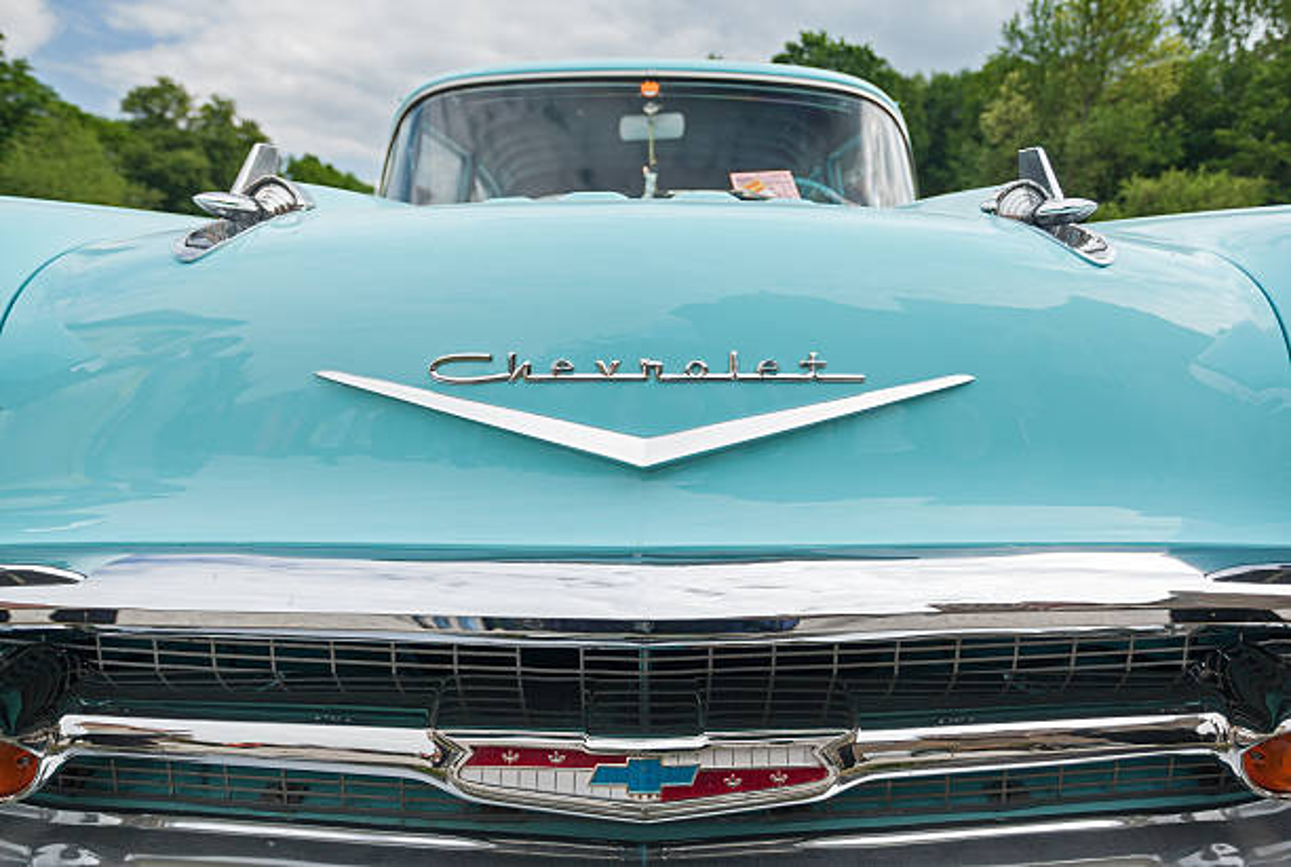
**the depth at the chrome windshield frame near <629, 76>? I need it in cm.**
approx. 251.9cm

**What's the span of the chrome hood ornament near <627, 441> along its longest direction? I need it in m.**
approx. 0.756m

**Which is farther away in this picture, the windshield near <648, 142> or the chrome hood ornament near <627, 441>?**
the windshield

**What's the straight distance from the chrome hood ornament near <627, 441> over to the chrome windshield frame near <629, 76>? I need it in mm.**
approx. 1438mm

